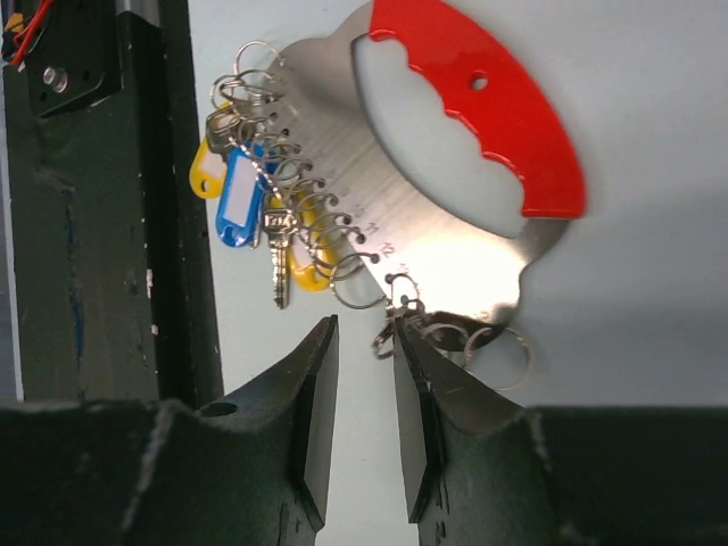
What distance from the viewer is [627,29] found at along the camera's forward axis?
14.2 centimetres

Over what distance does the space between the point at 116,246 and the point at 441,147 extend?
0.186 m

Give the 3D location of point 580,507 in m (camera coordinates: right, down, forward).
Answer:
(0.014, 0.016, 0.030)

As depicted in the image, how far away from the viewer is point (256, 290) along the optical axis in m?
0.207

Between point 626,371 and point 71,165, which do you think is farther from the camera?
point 71,165

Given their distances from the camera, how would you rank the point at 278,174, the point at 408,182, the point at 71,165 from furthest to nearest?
1. the point at 71,165
2. the point at 278,174
3. the point at 408,182

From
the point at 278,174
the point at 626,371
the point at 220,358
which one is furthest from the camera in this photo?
the point at 220,358

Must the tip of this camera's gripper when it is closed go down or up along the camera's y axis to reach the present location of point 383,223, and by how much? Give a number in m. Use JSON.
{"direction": "up", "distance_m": 0.038}

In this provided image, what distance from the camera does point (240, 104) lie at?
206 millimetres

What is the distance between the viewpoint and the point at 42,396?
0.881 ft

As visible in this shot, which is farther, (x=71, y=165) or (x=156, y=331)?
(x=71, y=165)

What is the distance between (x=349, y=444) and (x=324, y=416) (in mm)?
90

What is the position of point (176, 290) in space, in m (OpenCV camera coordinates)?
(-0.104, 0.008, 0.240)

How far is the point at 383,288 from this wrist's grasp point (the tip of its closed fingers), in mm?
30

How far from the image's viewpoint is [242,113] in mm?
206

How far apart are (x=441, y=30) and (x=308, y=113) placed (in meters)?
0.063

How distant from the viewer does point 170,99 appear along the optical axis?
0.798ft

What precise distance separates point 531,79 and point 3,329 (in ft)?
1.118

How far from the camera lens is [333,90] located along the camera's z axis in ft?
0.610

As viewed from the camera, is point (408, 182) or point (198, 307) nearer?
point (408, 182)

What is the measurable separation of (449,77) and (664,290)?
10.3 centimetres

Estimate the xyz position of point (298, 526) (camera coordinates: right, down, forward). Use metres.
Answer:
(-0.012, 0.044, 0.078)

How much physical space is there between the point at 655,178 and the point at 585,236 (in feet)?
0.088

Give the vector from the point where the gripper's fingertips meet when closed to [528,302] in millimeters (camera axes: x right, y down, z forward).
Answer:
(57, -8, 6)

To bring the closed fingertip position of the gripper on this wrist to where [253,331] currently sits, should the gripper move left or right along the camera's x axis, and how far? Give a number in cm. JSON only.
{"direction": "left", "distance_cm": 5.3}

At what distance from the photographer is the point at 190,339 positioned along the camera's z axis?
0.237 metres

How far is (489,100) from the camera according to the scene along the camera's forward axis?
15.8cm
